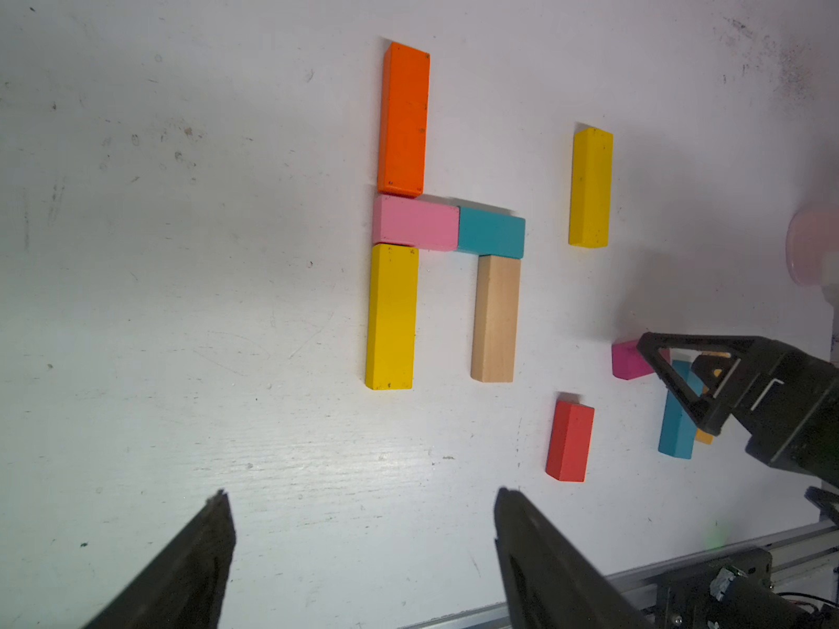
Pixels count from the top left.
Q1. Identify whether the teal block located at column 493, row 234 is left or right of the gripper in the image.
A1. right

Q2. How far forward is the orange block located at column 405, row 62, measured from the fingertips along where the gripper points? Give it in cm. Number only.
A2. 21.0

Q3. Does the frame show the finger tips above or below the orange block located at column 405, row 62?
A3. below

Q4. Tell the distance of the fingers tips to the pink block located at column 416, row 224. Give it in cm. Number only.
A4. 17.4

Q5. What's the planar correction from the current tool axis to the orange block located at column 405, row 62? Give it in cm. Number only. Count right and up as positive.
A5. 2.2, 11.9

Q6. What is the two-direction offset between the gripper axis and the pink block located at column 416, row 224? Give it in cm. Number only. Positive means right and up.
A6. 2.9, 3.1

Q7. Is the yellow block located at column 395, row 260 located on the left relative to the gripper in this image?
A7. nope

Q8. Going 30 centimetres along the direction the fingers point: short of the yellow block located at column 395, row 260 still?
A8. nope

